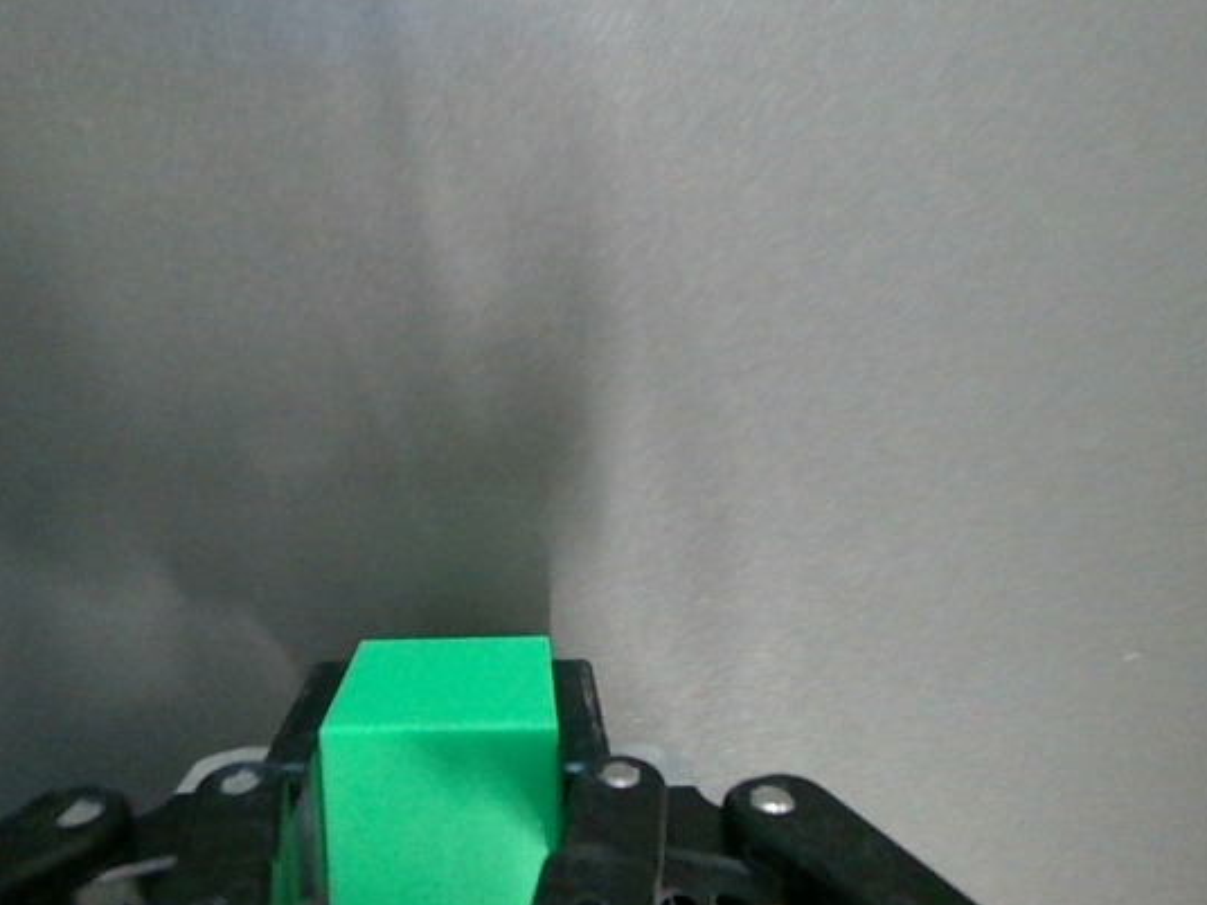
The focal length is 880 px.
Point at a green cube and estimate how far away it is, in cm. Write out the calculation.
Pixel: (440, 730)
Edge pixels: (323, 795), (560, 789)
Span in pixels = sqrt((560 - 323)**2 + (795 - 789)**2) = 237 px
Actual span ~ 3.5 cm
Distance from the camera = focal length * actual span / span in pixels = 880 * 3.5 / 237 = 13.0 cm
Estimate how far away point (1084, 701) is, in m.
0.19
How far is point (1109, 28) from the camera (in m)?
0.16
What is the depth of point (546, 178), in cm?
15.8
